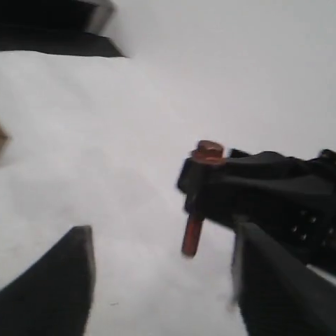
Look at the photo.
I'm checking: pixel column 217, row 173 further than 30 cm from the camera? No
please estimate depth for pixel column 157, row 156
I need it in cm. 62.5
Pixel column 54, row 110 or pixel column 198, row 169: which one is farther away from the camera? pixel column 54, row 110
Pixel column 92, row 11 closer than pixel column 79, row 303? No
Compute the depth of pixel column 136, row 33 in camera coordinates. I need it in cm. 78.2
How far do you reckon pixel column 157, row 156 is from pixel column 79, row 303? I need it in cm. 54.1
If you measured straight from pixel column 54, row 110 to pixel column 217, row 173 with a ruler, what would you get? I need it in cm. 38.0
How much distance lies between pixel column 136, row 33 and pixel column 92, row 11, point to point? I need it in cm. 10.6
